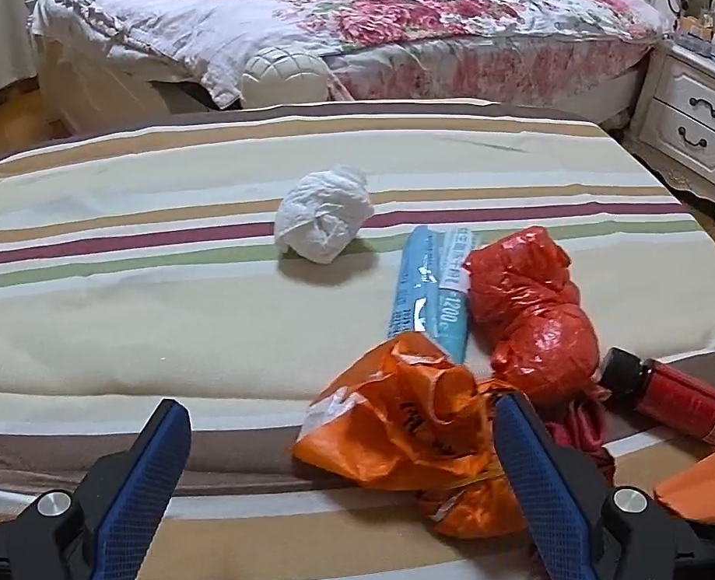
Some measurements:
What distance separates the spot at pixel <155, 238> from the camera (metres)?
About 0.24 metres
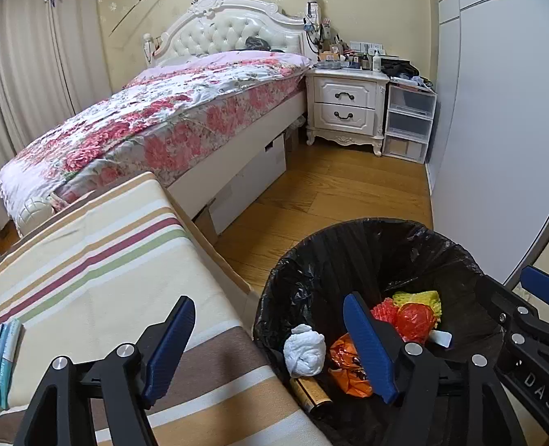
What distance separates the spot at pixel <354, 431> from the camera (metres)?
About 0.16 metres
